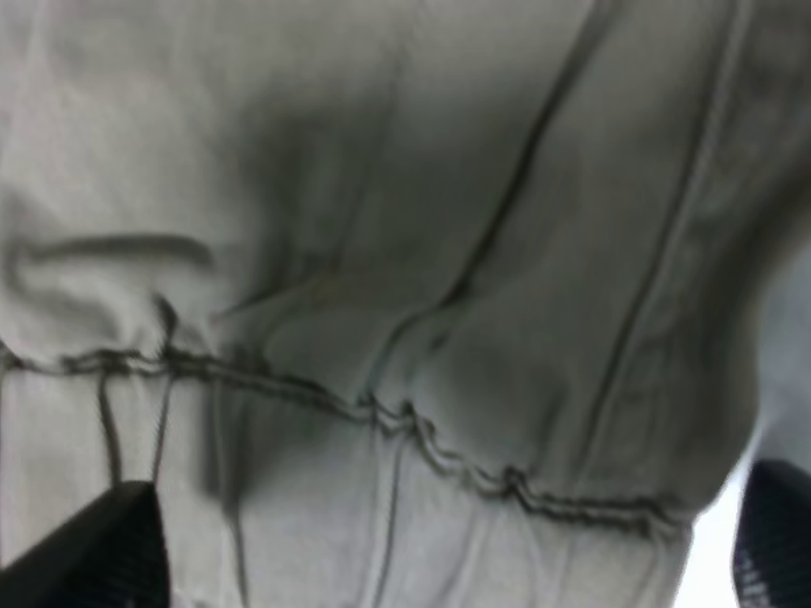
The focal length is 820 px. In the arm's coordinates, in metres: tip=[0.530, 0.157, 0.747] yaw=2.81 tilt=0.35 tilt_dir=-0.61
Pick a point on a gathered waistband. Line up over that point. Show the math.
Gathered waistband: at (385, 415)
Spot straight below the gripper: (442, 534)
Gap right in the image: about -0.009 m
Gap up in the image: about 0.018 m
Image right, in the arm's axes = (cos(yaw), sin(yaw)) = (cos(2.81), sin(2.81)) = (-0.946, 0.326)
Image up, in the arm's axes = (-sin(yaw), cos(yaw)) = (-0.326, -0.946)
Move = gap right * image right + gap up * image up = -0.009 * (-0.946, 0.326) + 0.018 * (-0.326, -0.946) = (0.003, -0.020) m
Goal = tip + move = (0.530, 0.157) + (0.003, -0.020) = (0.533, 0.137) m
Distance to move = sqrt(0.003^2 + (-0.020)^2) = 0.02022 m
Already lined up (within 0.02 m)? 0.02022 >= 0.02, so no
